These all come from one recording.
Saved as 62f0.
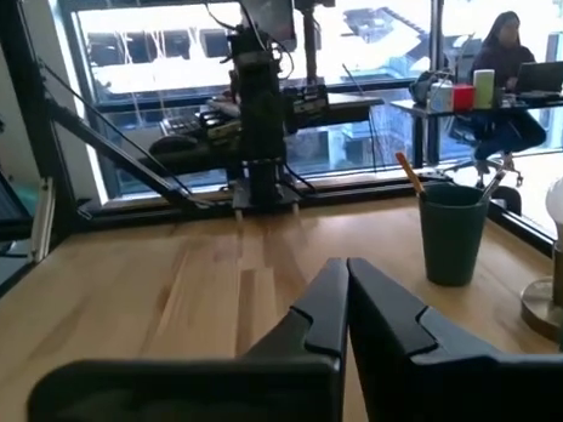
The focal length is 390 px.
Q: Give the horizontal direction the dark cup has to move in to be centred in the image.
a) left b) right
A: a) left
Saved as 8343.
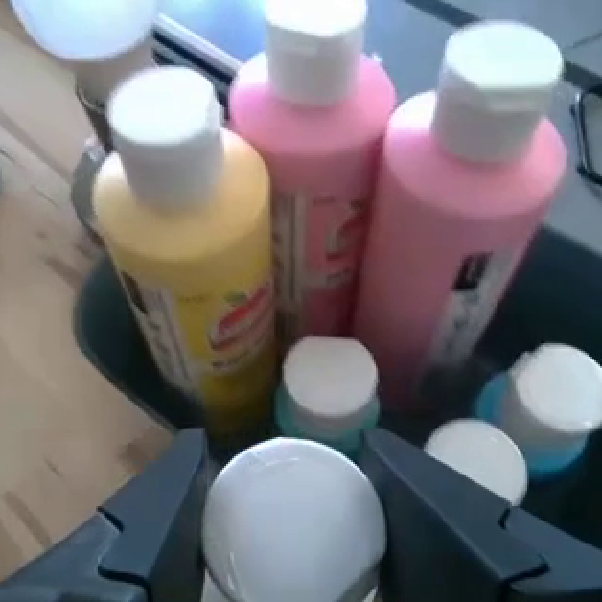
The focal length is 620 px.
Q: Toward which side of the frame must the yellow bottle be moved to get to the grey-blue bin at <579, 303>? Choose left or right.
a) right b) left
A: a) right
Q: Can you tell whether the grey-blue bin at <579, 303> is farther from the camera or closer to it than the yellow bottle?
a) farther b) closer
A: a) farther
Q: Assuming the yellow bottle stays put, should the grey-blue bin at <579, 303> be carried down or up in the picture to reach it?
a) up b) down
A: a) up
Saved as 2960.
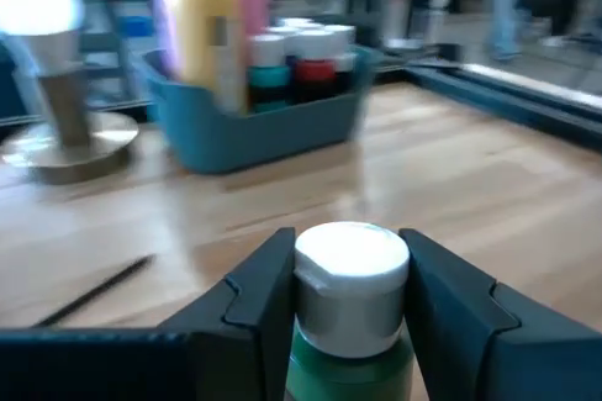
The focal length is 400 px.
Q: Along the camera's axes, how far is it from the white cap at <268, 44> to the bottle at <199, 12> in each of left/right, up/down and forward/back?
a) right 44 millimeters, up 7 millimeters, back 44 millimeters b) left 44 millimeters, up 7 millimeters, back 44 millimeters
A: b) left 44 millimeters, up 7 millimeters, back 44 millimeters
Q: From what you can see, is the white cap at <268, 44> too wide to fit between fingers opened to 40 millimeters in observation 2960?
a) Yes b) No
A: b) No
